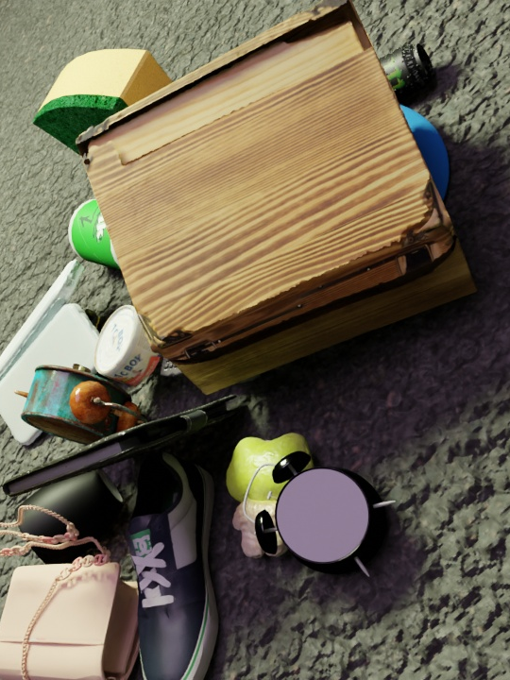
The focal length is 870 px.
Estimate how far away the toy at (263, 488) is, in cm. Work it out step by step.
Edge pixels: (290, 433), (250, 557)
True span: about 12.0 cm
Apparent span = sqrt((290 - 250)^2 + (557 - 433)^2) = 130 px
Distance from the camera = focal length * true span / apparent span = 870 * 12.0 / 130 = 80.3 cm
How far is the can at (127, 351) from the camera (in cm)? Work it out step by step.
Edge pixels: (130, 304), (130, 387)
True span: about 9.3 cm
Apparent span = 387 - 304 = 83 px
Distance from the camera = focal length * true span / apparent span = 870 * 9.3 / 83 = 97.5 cm
